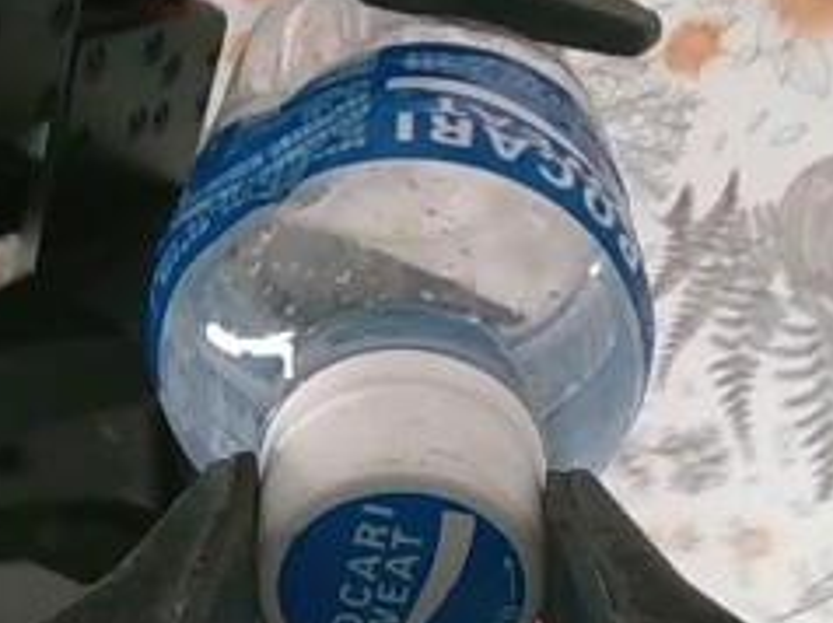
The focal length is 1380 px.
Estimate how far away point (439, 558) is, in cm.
13.1
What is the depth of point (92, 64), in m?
0.23
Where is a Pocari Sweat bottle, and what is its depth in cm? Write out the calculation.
Location: (400, 302)
Edge pixels: (162, 251), (617, 441)
Size in the image = √((617 − 162)² + (441 − 251)²) = 493 px
Physical size ≈ 6.1 cm
Depth = focal length × physical size / size in the image = 1380 × 6.1 / 493 = 17.1 cm
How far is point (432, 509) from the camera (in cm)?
12.9
